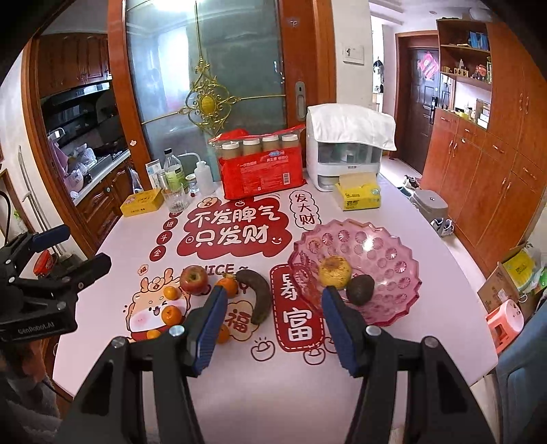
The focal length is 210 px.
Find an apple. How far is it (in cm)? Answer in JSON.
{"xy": [194, 278], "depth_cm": 40.9}
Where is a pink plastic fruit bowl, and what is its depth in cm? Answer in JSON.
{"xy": [371, 250], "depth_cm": 45.1}
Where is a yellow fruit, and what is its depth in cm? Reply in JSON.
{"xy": [335, 270], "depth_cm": 38.1}
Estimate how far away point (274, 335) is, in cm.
35.3
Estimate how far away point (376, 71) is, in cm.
211.8
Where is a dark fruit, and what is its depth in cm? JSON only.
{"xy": [359, 290], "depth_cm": 35.4}
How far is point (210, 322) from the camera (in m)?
0.087
